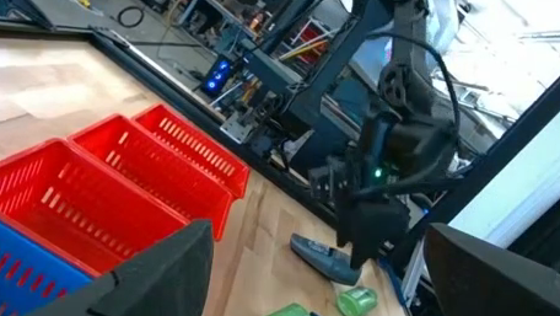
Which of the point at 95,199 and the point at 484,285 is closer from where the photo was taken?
the point at 484,285

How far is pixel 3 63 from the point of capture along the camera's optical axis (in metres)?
0.401

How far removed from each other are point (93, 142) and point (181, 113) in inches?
11.28

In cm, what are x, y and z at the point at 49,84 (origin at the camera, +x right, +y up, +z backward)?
(-24.7, 7.9, -42.8)

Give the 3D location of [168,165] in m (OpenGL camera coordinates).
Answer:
(-0.104, -0.007, -0.374)

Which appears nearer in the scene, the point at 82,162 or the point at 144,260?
the point at 144,260

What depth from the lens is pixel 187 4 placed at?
10.250ft

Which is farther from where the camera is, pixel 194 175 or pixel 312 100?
pixel 312 100

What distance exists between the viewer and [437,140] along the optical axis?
455 millimetres

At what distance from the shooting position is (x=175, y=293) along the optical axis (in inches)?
3.08

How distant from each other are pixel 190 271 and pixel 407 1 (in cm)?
60.1

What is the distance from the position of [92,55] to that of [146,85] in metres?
0.083

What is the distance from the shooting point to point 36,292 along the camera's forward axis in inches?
8.24

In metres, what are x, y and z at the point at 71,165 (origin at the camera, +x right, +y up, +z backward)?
(-0.159, -0.006, -0.304)

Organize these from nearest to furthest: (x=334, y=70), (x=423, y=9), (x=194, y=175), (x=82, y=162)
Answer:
(x=82, y=162) < (x=194, y=175) < (x=423, y=9) < (x=334, y=70)

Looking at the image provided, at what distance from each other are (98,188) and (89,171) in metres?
0.015

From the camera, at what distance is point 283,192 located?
625mm

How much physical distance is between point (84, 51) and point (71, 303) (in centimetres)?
57.2

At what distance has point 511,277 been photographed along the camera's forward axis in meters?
0.073

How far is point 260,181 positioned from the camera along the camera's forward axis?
59.7 cm

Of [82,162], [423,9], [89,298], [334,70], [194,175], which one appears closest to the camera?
[89,298]

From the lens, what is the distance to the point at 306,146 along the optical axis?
30.48 inches
